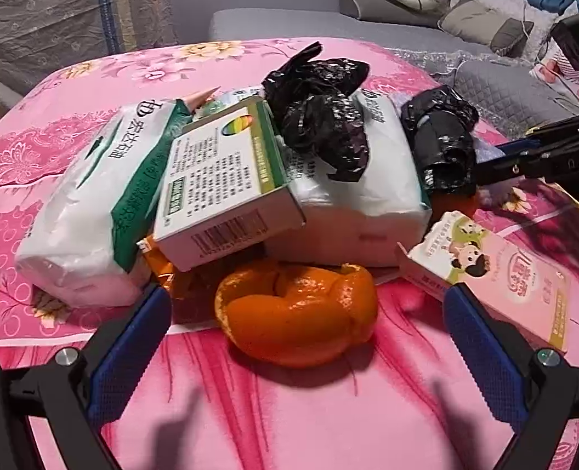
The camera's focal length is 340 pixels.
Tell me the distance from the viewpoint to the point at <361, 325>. Seen from the camera, the point at <361, 325> lies at a depth of 135 mm.
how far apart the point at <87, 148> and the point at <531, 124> The vector from the point at <87, 148> to the point at <531, 124> has a length of 1160 mm.
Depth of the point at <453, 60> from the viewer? From where the picture was taken, the point at <453, 60> is about 1122 mm away.
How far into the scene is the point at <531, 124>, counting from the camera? From the viewpoint of this photo, the point at <531, 124> is 844 mm away.
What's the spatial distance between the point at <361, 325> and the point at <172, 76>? A straight line from the point at <361, 325> to the point at <172, 76> would be 451 mm long.
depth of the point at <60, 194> The point at <60, 194> lies at roughly 166 mm from the camera.
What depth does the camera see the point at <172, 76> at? The point at <172, 76> lies at roughly 437 mm from the camera.
